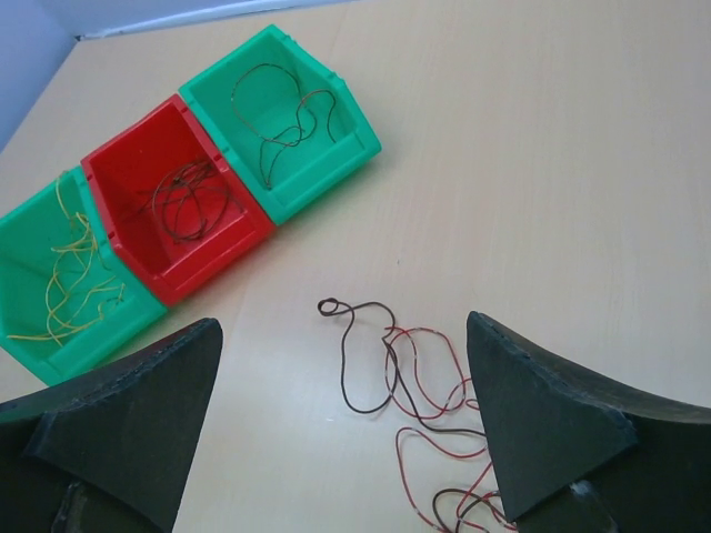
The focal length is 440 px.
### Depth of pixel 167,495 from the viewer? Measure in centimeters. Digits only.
11

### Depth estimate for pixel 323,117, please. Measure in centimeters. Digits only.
46

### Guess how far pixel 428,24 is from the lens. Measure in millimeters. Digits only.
496

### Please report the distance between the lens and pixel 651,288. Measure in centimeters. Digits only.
30

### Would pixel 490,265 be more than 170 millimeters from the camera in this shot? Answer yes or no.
yes

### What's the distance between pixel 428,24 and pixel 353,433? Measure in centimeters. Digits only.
44

